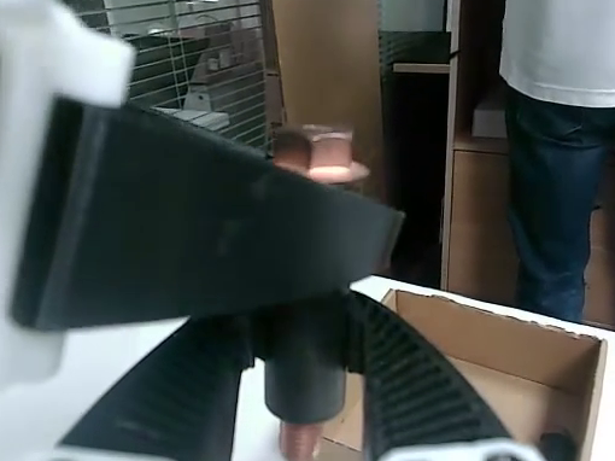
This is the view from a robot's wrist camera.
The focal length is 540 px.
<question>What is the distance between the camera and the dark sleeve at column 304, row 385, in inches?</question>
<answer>5.2 inches</answer>
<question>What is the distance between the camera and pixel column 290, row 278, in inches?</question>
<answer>4.0 inches</answer>
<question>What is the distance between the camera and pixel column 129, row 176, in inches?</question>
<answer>2.6 inches</answer>
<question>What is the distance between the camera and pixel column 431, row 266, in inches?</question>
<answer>80.4 inches</answer>
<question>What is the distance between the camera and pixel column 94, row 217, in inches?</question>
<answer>2.4 inches</answer>
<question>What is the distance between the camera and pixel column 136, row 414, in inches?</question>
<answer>3.6 inches</answer>
